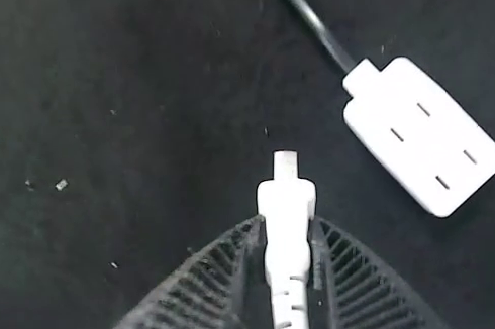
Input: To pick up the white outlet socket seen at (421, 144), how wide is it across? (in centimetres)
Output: Approximately 3.0 cm.
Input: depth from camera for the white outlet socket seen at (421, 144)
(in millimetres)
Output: Approximately 143 mm.
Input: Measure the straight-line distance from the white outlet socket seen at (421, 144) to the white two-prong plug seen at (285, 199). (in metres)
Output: Approximately 0.048 m.
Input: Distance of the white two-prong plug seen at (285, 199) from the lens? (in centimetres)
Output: Approximately 12.7 cm.
